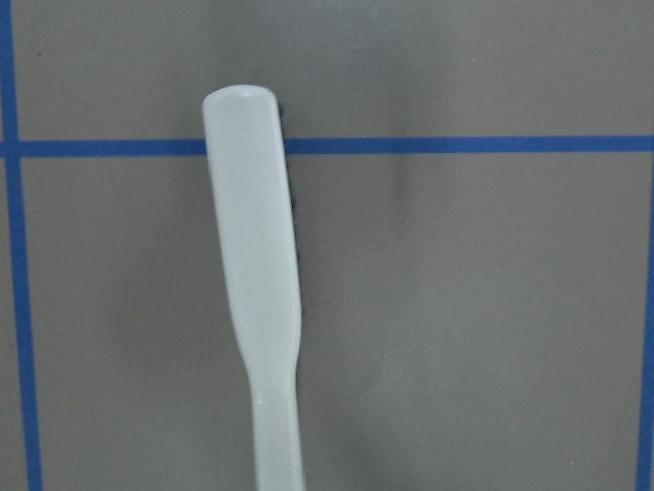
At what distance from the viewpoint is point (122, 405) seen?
0.312 meters

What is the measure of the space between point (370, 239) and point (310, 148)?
68mm

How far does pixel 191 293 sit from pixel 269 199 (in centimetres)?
8.3

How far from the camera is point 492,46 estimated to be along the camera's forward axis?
0.286m

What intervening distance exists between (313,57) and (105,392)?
253 mm

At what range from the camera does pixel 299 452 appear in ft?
1.011

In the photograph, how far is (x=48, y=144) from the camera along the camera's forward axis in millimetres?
296

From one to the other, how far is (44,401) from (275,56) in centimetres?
26.9

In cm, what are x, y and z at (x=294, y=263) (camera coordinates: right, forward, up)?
(-2.0, 28.8, -1.2)

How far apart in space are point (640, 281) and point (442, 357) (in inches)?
5.26

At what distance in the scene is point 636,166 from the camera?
0.292m

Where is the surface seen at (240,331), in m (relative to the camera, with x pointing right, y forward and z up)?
(-0.053, 0.286, -0.053)

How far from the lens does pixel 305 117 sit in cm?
29.2

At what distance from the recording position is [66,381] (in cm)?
31.1

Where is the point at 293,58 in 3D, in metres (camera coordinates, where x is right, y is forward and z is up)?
(-0.021, 0.289, 0.113)

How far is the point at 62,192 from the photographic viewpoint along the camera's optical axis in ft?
0.979

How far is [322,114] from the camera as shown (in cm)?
29.2

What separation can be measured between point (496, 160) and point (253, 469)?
255mm

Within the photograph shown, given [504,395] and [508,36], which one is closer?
[508,36]
